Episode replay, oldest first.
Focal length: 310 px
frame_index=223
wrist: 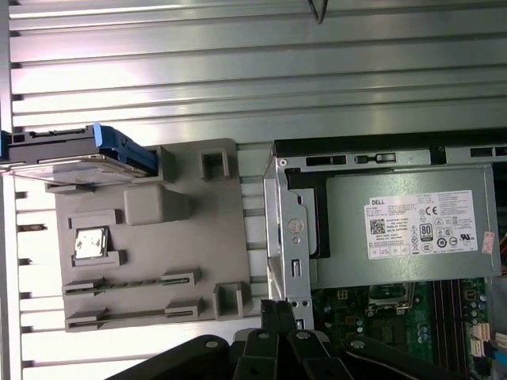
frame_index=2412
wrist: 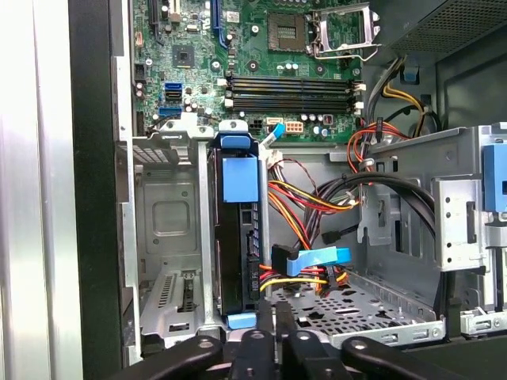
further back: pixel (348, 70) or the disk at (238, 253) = pixel (348, 70)
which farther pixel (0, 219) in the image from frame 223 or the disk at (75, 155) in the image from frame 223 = pixel (0, 219) in the image from frame 223
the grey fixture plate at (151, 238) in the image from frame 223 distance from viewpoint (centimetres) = 36.5
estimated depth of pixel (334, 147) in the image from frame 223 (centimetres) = 20.8
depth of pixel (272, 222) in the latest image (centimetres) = 34.4
